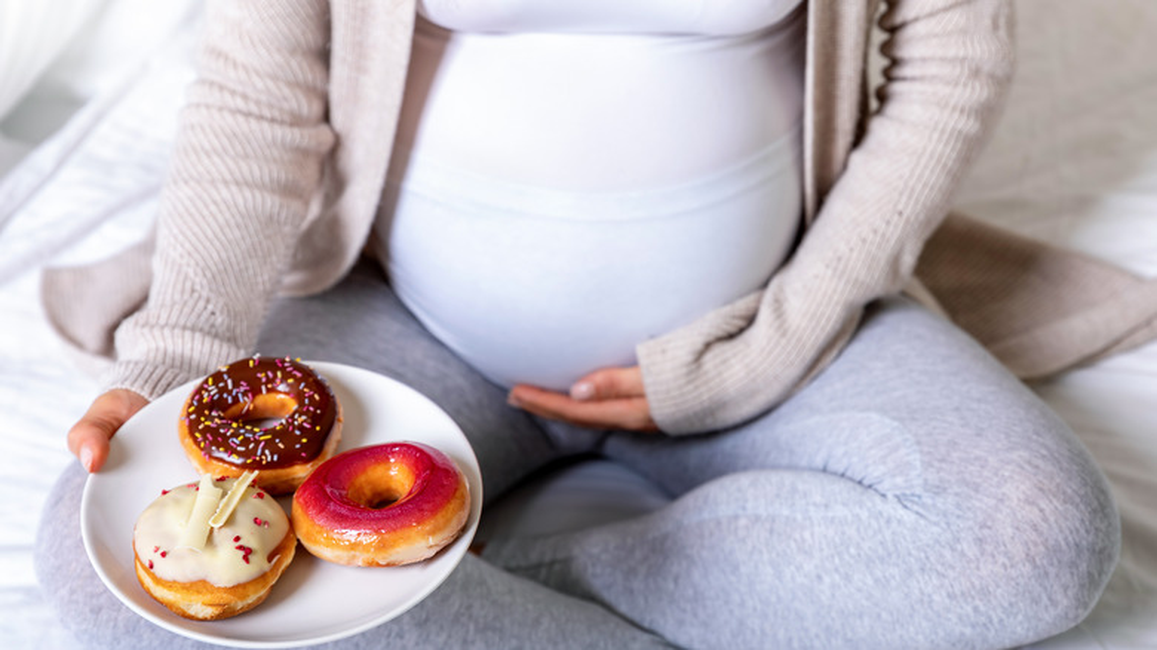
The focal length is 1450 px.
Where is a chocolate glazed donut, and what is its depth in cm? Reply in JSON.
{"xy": [261, 422], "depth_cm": 79.7}
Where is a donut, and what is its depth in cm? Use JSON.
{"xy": [381, 505], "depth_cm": 77.3}
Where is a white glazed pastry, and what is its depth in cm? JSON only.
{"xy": [212, 546], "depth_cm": 69.8}
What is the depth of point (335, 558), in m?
0.713
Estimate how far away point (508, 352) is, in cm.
98.9
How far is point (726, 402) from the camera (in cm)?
96.3
